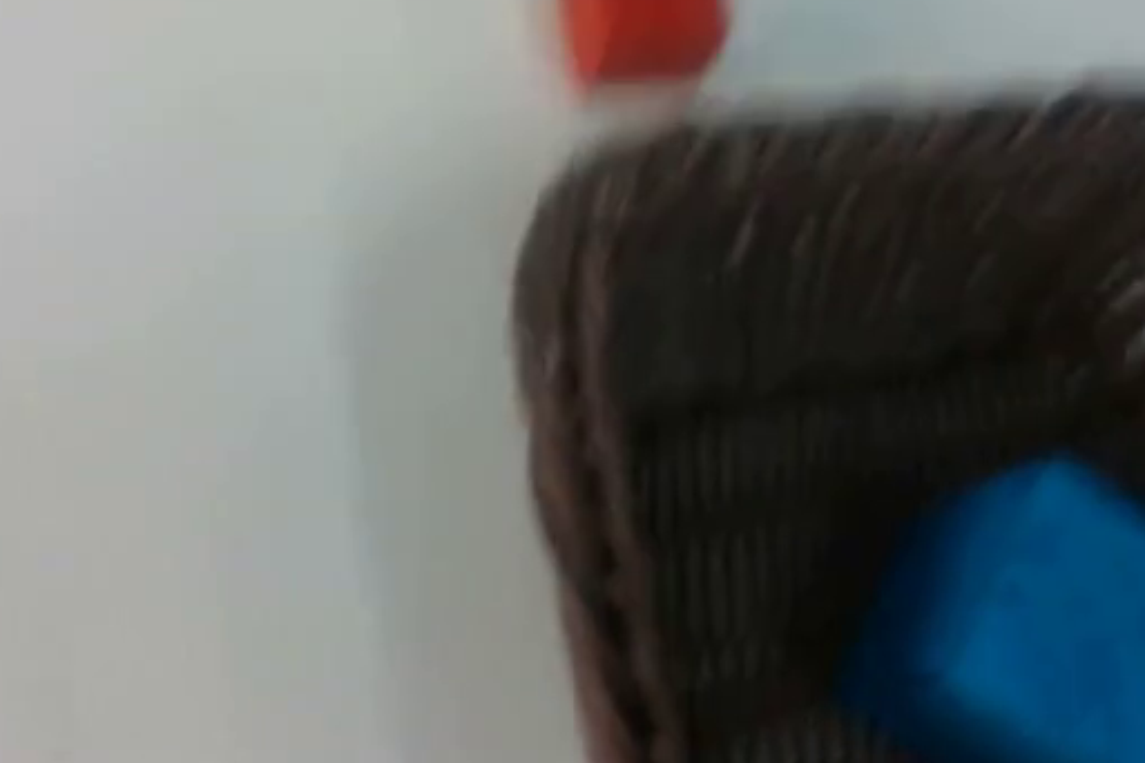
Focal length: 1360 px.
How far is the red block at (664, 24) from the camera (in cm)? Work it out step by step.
Real span ~ 3.6 cm
Opposite edges: (565, 24), (726, 24)
Apparent span = 726 - 565 = 161 px
Distance = focal length * real span / apparent span = 1360 * 3.6 / 161 = 30.4 cm
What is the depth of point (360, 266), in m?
0.302
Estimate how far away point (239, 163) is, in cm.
29.7
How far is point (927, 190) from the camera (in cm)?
27.8
